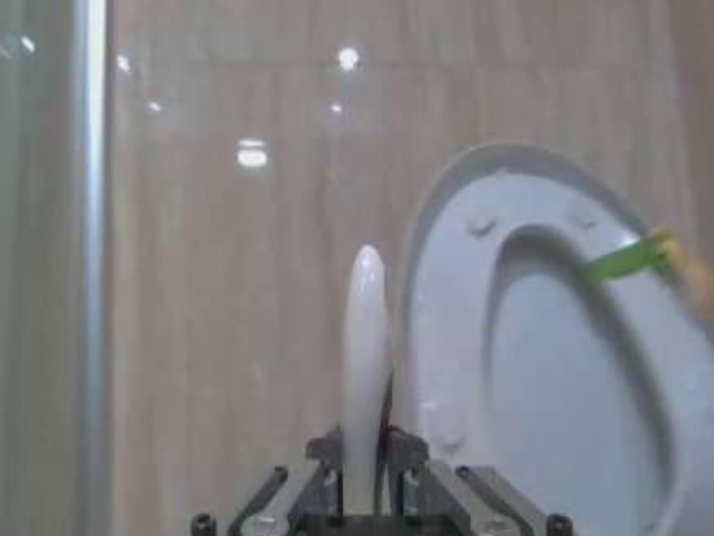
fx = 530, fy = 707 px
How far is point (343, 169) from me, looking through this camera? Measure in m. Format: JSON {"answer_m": 0.937}
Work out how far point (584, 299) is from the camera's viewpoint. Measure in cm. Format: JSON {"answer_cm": 65.3}
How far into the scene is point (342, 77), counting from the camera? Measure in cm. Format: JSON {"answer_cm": 96.0}
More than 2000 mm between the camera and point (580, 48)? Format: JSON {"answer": false}
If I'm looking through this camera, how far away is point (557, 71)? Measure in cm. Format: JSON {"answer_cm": 101.7}
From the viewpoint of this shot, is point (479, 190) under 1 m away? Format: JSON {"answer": true}
